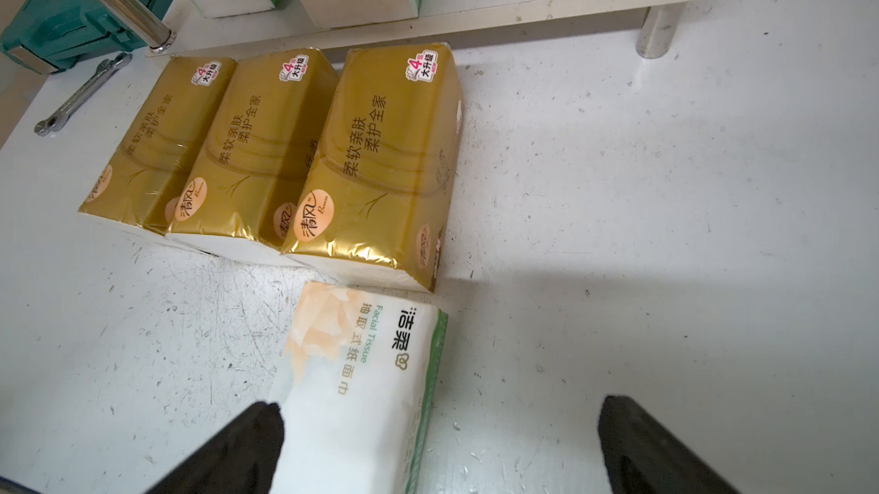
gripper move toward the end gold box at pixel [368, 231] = Left 4.0 centimeters, up 0.0 centimeters, forward 11.4 centimeters
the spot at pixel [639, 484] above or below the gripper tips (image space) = Below
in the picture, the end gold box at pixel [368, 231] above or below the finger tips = Above
